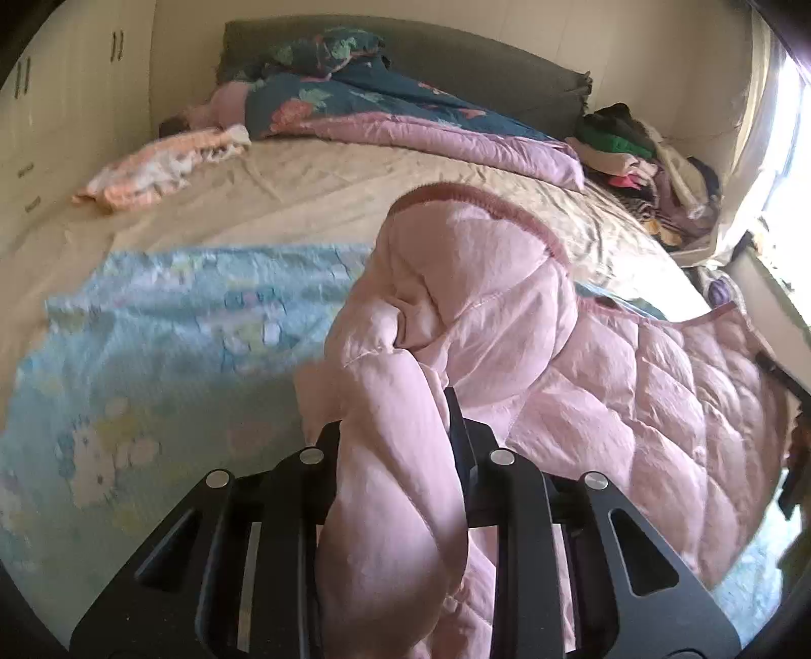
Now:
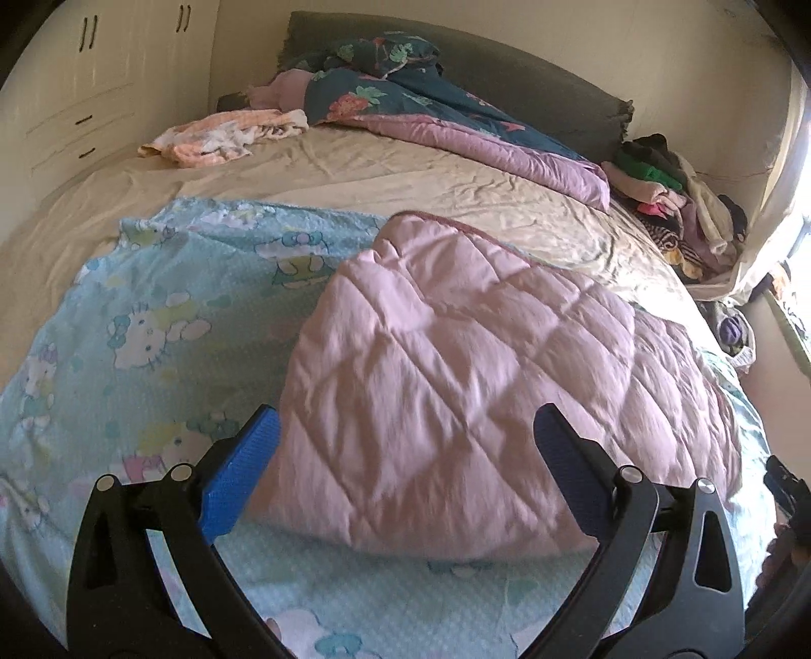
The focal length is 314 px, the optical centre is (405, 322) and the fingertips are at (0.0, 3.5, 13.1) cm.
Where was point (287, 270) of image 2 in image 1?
[237, 349]
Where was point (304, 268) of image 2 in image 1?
[257, 341]
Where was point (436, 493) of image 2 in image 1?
out of view
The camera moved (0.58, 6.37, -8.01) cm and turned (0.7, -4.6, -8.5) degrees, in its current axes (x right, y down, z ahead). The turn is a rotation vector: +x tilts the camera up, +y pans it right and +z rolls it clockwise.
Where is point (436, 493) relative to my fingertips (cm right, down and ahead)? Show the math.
In image 1: out of view, so can't triangulate
Depth by eye ~ 13.9 cm
Right of the camera ~ 1.5 cm
Down from the camera ~ 8.5 cm
From the fingertips = (right, down, depth) - fingertips = (1.5, 8.5, 13.9) - (0.0, 3.5, 13.1) = (1.5, 5.0, 0.8) cm
Between the fingers? no
